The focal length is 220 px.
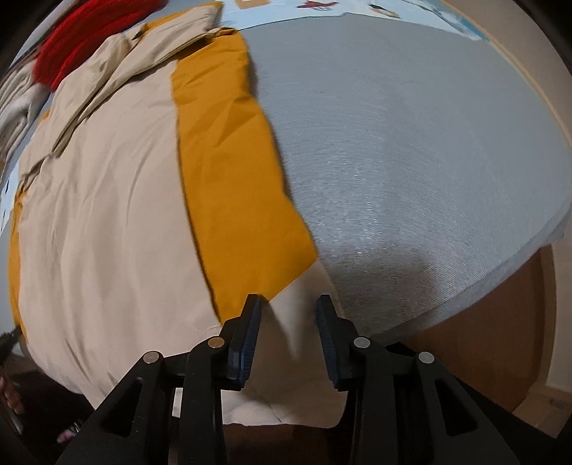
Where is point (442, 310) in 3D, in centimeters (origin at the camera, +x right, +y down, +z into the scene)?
(11.3, 4.9, 12.6)

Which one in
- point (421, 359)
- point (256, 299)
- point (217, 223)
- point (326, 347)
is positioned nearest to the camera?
point (421, 359)

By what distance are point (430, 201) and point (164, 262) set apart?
19.9cm

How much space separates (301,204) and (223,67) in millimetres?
163

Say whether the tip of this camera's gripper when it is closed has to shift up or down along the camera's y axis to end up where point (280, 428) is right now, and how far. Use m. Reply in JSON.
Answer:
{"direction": "down", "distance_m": 0.098}

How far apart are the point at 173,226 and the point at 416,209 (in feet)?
0.569

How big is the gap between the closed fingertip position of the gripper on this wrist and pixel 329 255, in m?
0.039

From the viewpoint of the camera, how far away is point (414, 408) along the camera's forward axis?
0.049 meters

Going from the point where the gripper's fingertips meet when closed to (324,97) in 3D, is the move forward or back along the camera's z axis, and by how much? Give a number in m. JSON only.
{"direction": "forward", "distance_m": 0.031}

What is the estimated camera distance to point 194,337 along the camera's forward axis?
13.0cm

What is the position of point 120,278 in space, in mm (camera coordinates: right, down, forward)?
(-135, 29, 140)

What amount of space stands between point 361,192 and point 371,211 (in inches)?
0.60

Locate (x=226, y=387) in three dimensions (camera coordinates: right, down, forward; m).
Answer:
(-0.022, 0.053, 0.066)

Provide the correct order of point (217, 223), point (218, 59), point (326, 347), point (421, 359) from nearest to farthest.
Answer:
point (421, 359) → point (326, 347) → point (217, 223) → point (218, 59)

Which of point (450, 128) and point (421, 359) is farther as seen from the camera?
point (450, 128)

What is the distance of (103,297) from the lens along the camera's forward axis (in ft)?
0.456

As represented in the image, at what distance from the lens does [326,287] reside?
0.128 meters

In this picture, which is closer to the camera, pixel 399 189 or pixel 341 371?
pixel 341 371

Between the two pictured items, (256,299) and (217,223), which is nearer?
(256,299)

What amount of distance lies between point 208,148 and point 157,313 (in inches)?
4.99

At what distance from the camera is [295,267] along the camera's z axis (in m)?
0.125

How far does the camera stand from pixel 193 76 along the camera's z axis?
164mm

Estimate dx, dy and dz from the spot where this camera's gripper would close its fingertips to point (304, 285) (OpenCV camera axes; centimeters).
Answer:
(0.9, -1.2, -0.5)

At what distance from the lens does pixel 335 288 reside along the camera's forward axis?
133 mm

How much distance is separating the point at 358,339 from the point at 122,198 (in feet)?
0.659

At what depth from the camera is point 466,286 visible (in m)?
0.125

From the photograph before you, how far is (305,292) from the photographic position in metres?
0.124
